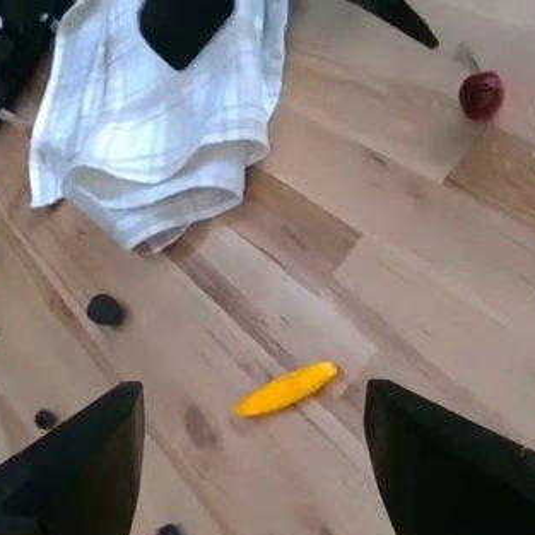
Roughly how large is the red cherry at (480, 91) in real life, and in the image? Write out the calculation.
Real size ≈ 2.2 cm
Edge pixels: (472, 75), (492, 115)
Size in the image = √((492 - 472)² + (115 - 75)²) = 45 px
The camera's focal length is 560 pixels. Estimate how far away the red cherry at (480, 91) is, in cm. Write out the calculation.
Depth = focal length · real size / size in the image = 560 · 2.2 / 45 = 27.4 cm
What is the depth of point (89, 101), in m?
0.479
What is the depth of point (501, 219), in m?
0.272
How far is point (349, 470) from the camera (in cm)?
28.5
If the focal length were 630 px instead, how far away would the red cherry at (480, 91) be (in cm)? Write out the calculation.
Depth = focal length · real size / size in the image = 630 · 2.2 / 45 = 30.8 cm
